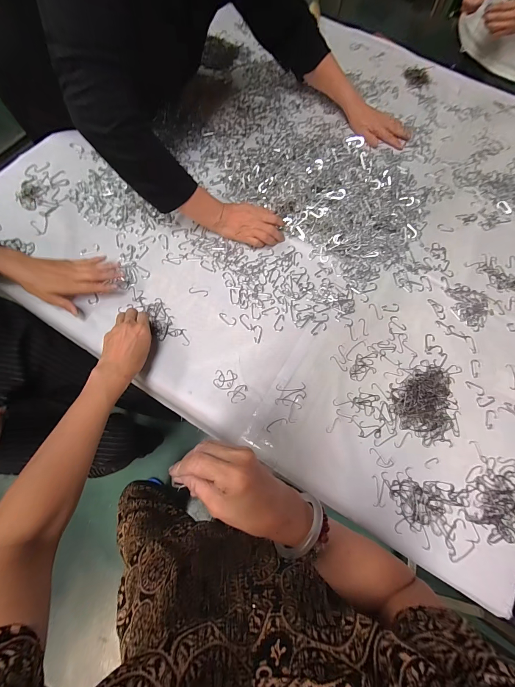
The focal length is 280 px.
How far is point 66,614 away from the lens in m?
0.928

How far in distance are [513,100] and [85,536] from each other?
1963 mm

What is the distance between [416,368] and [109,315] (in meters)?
0.578

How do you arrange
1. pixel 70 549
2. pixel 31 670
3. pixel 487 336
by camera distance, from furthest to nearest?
pixel 70 549 > pixel 487 336 > pixel 31 670

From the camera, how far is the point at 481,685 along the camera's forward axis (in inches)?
6.70

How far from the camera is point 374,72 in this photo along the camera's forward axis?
81.2 centimetres

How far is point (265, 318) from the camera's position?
1.781 ft

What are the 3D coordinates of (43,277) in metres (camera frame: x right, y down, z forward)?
(-0.368, -0.113, 0.480)

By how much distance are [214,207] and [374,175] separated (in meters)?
0.358

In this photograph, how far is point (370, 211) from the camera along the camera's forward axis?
58.0 cm

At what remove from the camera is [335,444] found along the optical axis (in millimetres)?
470

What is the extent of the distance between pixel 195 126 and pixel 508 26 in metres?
0.859

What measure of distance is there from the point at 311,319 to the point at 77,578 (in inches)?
48.03

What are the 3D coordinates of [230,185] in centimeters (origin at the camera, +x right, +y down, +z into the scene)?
(-6.1, -35.9, 63.6)

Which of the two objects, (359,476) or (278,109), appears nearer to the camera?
(359,476)

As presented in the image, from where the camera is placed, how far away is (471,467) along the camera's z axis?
0.468 meters

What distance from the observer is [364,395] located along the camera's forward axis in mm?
501

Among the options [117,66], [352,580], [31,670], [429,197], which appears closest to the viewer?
[31,670]

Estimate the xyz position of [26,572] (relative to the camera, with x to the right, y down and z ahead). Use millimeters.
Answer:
(-205, 203, 248)

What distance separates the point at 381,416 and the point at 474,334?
0.868ft

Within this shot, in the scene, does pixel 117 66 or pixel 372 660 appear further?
pixel 117 66

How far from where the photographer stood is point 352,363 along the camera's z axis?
519 millimetres
